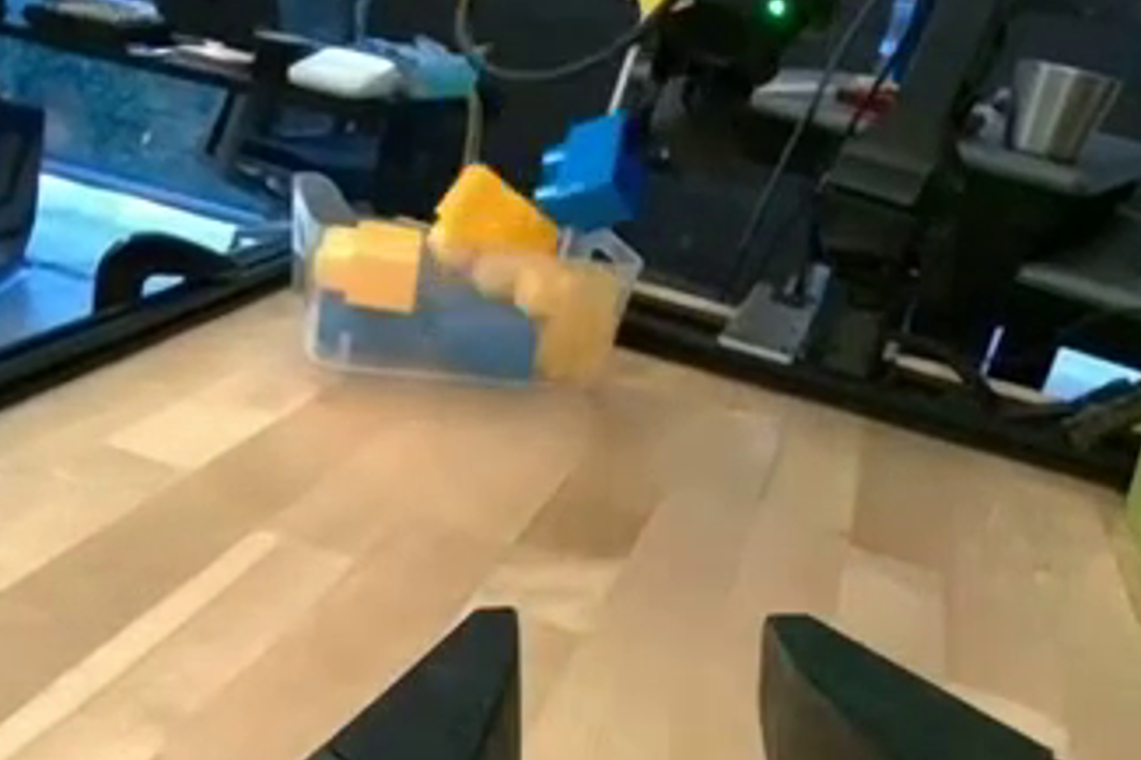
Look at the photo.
From the image, the width of the yellow block located at (372,250) is estimated at 5.5 centimeters.
The camera is separated from the yellow block located at (372,250) by 61.4 centimeters.
In this image, the depth of the blue block located at (589,173) is roughly 62.1 centimeters.
